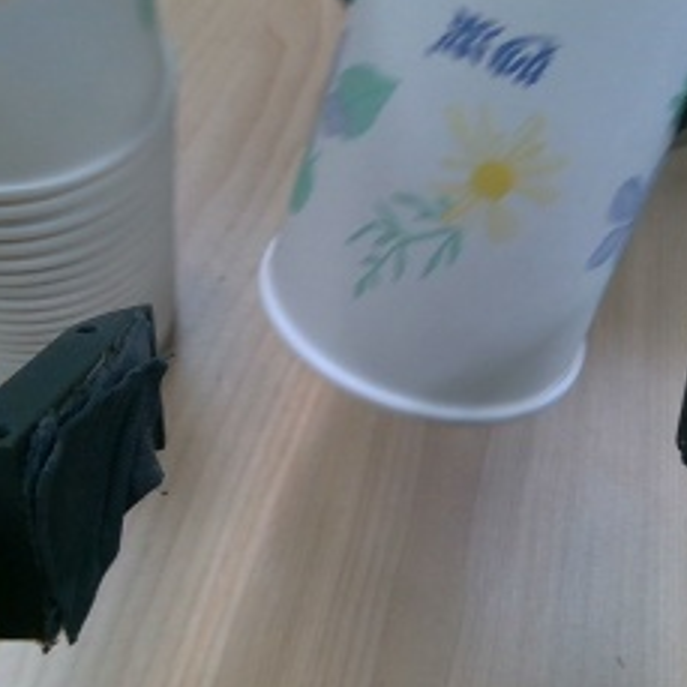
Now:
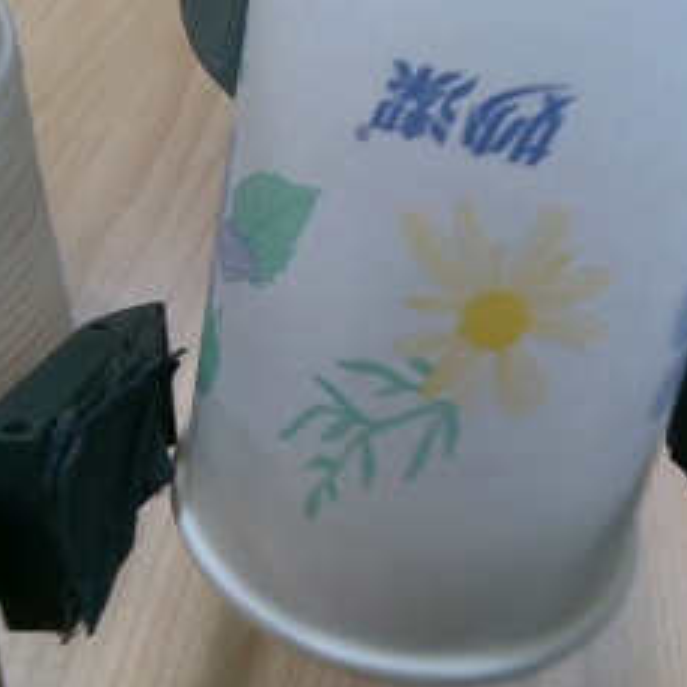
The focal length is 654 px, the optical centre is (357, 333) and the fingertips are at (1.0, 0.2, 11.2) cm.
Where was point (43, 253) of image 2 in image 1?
[164, 233]
